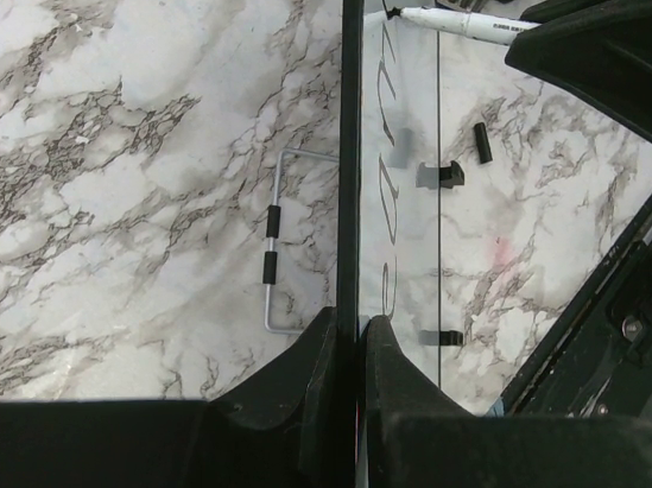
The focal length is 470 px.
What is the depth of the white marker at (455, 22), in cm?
20.1
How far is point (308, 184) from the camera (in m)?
0.40
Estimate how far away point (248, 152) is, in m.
0.38
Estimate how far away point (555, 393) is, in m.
0.47
